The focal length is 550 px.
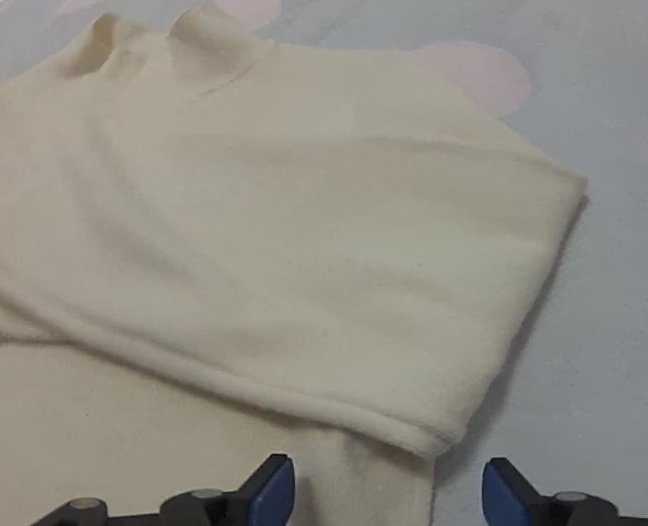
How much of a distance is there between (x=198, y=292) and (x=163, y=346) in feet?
0.084

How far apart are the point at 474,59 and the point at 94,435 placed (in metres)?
0.267

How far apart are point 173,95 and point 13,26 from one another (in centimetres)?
28.6

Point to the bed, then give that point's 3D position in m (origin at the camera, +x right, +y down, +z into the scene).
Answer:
[623,297], at (0.117, 0.011, 0.197)

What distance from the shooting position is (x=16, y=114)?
1.049ft

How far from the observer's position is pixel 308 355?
0.194m

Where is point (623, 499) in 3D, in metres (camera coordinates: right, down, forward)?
(0.100, 0.078, 0.155)

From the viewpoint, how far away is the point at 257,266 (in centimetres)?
22.2

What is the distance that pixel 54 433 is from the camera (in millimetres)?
208

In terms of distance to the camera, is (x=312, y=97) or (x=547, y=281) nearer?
(x=547, y=281)

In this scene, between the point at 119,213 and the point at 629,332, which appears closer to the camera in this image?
the point at 629,332

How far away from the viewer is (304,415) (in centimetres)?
18.5

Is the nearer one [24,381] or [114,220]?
[24,381]

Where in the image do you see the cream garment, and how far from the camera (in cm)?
(162, 193), 25.9 cm

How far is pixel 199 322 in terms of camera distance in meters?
0.211

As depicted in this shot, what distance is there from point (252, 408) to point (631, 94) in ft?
0.815

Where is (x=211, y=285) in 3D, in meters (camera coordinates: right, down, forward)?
(-0.045, 0.008, 0.220)

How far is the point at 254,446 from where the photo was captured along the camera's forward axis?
7.52 inches

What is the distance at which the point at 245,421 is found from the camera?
197 millimetres
